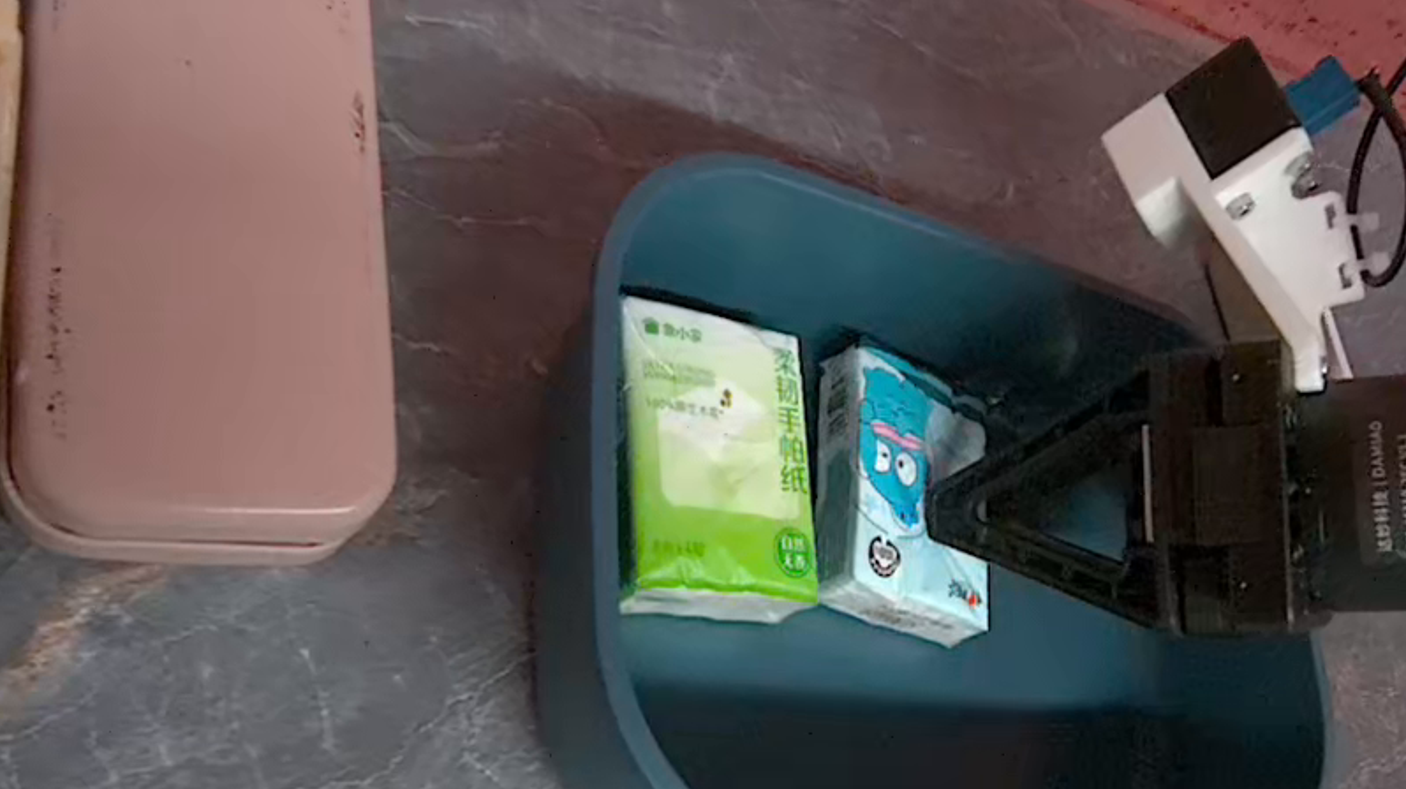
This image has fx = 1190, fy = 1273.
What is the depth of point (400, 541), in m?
0.282
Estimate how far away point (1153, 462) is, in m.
0.296
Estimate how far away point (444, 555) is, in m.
0.287
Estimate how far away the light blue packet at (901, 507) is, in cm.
32.3
